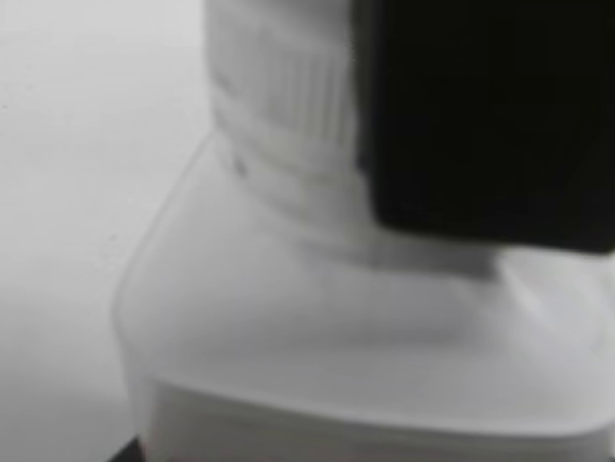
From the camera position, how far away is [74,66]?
30.0cm

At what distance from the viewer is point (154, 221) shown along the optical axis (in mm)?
209

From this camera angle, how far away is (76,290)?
18.7 cm

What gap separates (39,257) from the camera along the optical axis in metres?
0.197

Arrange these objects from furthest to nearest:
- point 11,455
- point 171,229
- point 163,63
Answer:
point 163,63 → point 171,229 → point 11,455

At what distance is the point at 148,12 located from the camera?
356 millimetres

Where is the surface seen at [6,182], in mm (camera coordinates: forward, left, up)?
(227, 100, 16)

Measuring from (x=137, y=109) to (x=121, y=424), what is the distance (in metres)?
0.153

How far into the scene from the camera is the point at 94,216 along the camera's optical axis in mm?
214

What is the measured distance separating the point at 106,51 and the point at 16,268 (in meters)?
0.153

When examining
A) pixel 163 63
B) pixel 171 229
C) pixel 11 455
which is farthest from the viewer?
pixel 163 63

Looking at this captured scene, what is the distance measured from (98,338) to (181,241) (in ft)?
0.125

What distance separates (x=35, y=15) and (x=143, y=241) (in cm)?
20.6

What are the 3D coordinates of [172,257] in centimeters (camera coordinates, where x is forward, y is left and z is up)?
(19.1, 3.8, -0.8)

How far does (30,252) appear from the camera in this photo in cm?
19.9

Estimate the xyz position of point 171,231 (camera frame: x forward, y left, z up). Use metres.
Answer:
(0.203, 0.041, 0.000)

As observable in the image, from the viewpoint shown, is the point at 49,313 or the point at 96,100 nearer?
the point at 49,313

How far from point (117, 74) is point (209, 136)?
0.073 m

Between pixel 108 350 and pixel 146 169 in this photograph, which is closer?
pixel 108 350

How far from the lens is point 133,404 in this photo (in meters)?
0.152

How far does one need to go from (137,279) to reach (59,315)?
0.070 feet

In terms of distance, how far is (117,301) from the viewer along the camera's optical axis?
0.579 ft

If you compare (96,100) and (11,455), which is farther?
(96,100)
